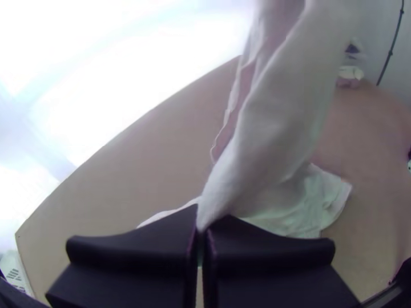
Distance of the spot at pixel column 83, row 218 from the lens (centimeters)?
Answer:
Somewhere near 35.1 centimeters.
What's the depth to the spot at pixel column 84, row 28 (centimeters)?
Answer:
The camera is 39.1 centimeters from the spot at pixel column 84, row 28.
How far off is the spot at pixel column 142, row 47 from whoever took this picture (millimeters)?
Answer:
564 millimeters or so.
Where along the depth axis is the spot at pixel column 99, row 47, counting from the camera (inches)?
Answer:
About 18.3 inches.
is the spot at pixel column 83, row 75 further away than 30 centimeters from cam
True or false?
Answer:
True.
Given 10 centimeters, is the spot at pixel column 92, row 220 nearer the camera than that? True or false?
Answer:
False.
